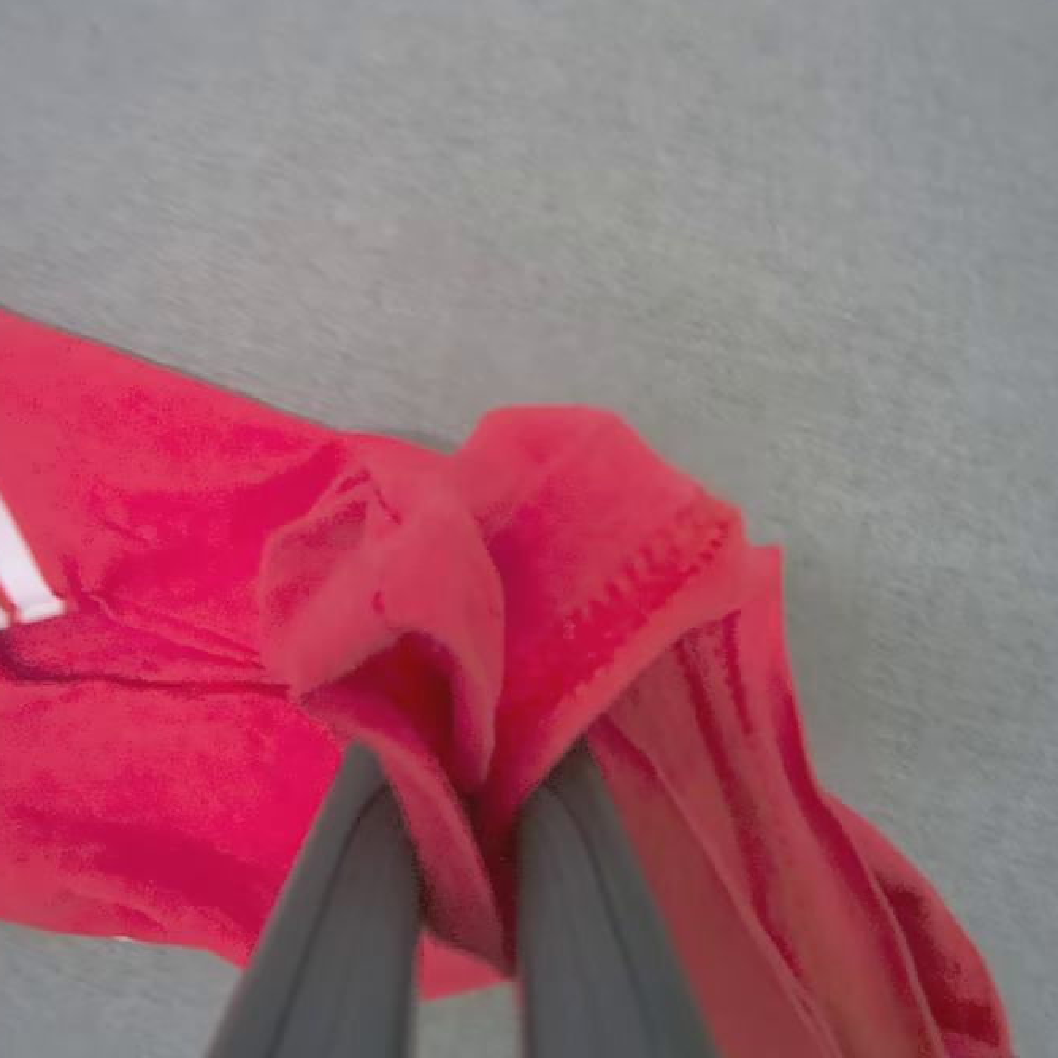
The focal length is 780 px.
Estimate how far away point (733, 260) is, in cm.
24.3
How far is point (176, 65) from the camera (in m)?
0.28
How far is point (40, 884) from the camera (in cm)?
20.3
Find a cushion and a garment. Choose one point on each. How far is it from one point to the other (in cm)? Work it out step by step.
Cushion: pixel (1033, 394), depth ≈ 22.5 cm
Garment: pixel (130, 551), depth ≈ 21.8 cm
Offset across the image ≈ 26.4 cm
Depth offset = 22.5 − 21.8 = 0.7 cm
Straight-line distance = √(offset across the image² + depth offset²) = √(26.4² + 0.7²) = 26.4 cm
